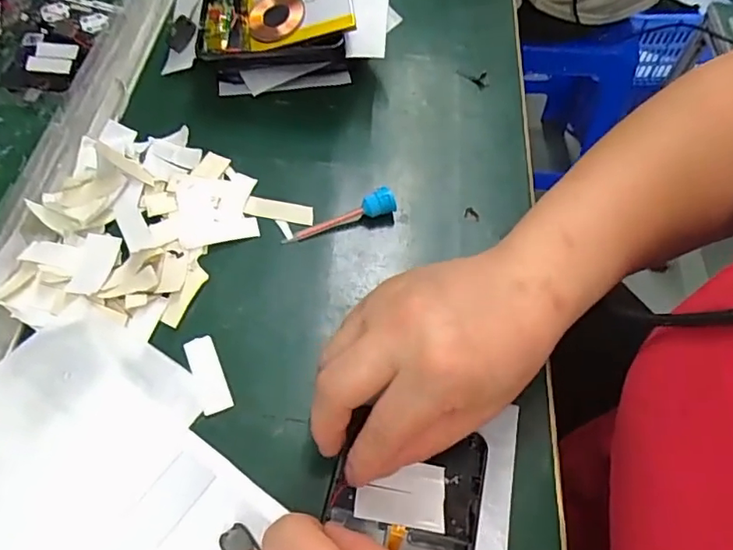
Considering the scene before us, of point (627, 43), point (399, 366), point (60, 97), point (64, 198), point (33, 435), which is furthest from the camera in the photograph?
point (627, 43)

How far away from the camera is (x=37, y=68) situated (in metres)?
0.436

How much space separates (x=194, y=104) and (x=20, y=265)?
162mm

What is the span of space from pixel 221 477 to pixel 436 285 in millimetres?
144

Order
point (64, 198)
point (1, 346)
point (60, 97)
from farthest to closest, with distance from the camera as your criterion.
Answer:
1. point (60, 97)
2. point (64, 198)
3. point (1, 346)

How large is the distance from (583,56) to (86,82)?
2.844ft

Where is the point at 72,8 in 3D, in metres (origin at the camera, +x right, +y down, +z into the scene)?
(-0.244, -0.222, 0.470)

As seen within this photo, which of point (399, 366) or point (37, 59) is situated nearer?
point (399, 366)

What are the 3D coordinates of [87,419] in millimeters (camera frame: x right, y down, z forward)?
(-144, 74, 293)

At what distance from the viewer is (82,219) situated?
13.92 inches

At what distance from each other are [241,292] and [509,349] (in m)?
0.168

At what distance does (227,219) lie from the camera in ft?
1.190

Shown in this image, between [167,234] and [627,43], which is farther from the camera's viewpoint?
[627,43]

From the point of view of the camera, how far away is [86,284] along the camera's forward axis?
0.334m

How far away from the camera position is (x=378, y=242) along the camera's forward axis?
36.6 centimetres

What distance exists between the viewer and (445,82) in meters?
0.448

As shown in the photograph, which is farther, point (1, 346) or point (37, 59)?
point (37, 59)

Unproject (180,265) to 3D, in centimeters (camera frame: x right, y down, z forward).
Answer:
(-11.3, -0.6, 34.4)

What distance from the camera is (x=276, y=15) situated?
40.3cm

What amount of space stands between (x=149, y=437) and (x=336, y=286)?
0.434 ft

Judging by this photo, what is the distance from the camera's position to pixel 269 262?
0.353 m

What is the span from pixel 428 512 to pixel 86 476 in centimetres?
16.9

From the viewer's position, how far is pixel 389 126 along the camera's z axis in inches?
16.86
